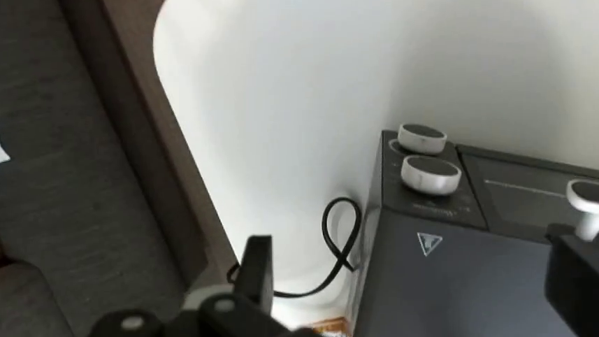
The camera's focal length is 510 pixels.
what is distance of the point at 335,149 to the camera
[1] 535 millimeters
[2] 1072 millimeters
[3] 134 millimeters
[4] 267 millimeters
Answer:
[1]
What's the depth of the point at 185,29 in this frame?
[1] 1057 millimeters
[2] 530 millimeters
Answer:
[2]
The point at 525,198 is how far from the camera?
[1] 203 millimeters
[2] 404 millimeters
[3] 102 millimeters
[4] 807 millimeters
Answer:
[2]
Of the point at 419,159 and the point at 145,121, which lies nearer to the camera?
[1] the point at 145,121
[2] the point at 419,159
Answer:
[2]
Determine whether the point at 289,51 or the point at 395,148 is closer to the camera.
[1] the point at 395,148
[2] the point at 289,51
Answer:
[1]
